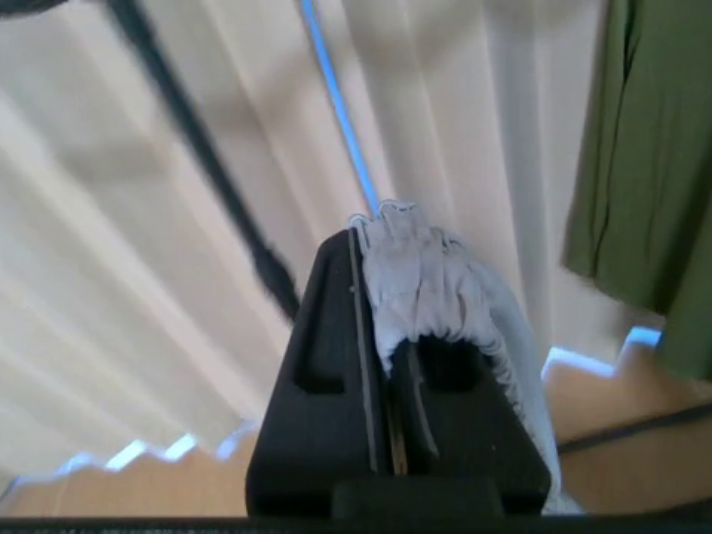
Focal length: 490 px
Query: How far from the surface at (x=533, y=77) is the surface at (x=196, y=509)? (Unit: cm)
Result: 121.0 centimetres
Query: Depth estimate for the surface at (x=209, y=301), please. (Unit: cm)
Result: 84.6 centimetres
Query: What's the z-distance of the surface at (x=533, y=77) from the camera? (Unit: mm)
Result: 567 millimetres
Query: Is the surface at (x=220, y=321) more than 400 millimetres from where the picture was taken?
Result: yes
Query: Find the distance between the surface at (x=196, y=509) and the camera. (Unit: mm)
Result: 1193 millimetres
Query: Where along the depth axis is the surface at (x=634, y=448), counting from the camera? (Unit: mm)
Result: 1016 millimetres
